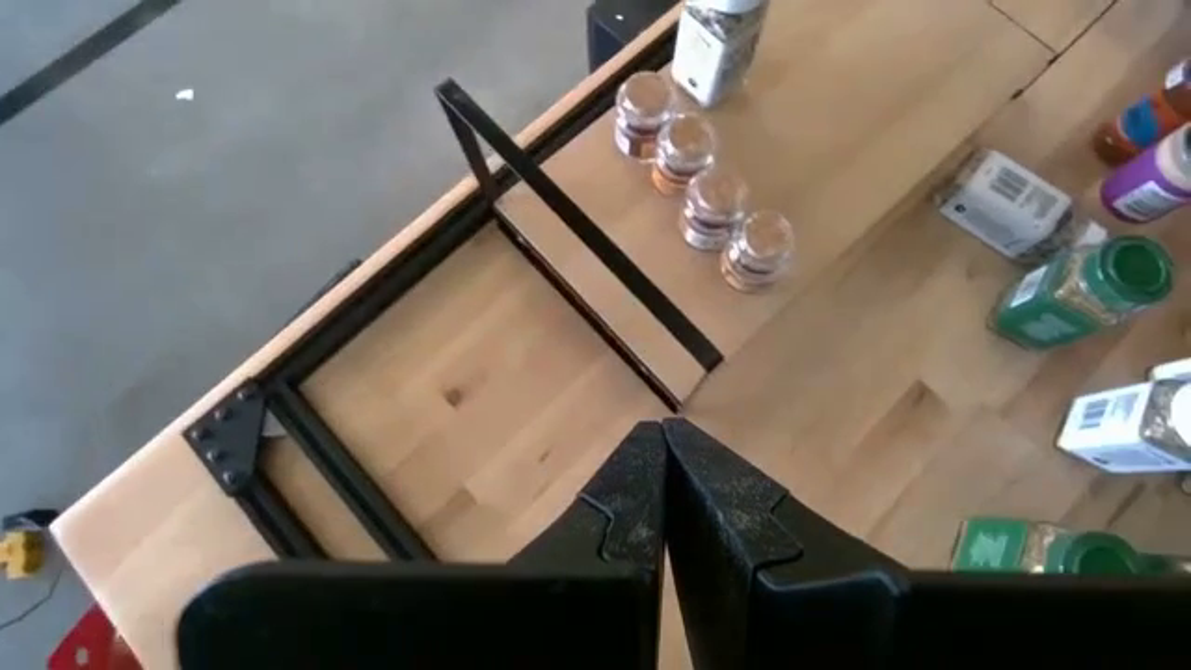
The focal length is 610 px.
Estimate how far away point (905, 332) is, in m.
0.456
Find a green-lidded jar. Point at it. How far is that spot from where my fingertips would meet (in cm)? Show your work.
Where the fingertips would meet: pixel (655, 445), depth ≈ 11.0 cm
Green-lidded jar: pixel (1102, 280), depth ≈ 35.3 cm
Ahead = object depth − fingertip depth = 35.3 − 11.0 = 24.3 cm
Right of the fingertips ≈ 28.8 cm
Down from the fingertips ≈ -5.5 cm
Straight-line distance = √(ahead² + right² + down²) = √(24.3² + 28.8² + (-5.5)²) = 38.1 cm
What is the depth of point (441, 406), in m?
0.453
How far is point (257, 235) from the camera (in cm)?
143.6
